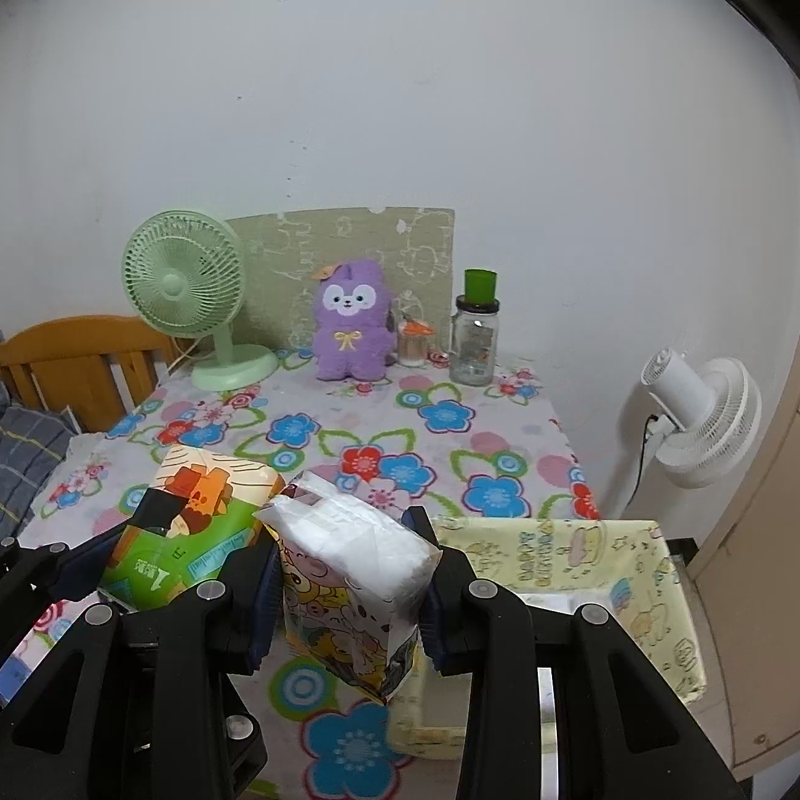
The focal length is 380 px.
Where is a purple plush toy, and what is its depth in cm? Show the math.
Position in the image: (353, 343)
Edges: (316, 320), (386, 320)
Apparent size = 386 − 316 = 70 px
True size ≈ 11.9 cm
Depth = focal length × true size ÷ apparent size = 380 × 11.9 ÷ 70 = 64.6 cm
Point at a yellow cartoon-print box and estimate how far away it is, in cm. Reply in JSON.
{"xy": [616, 565], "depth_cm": 23.4}
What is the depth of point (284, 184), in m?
0.59
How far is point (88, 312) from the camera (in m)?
0.79
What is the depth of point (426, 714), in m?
0.20
